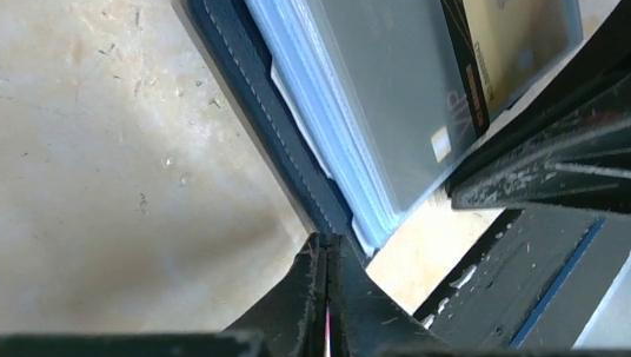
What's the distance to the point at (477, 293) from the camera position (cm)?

around 23.0 cm

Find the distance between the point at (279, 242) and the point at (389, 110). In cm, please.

around 5.3 cm

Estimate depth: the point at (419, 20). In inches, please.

around 6.3 in

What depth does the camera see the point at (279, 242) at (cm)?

around 15.5 cm

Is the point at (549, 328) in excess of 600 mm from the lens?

no

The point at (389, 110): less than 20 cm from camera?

yes

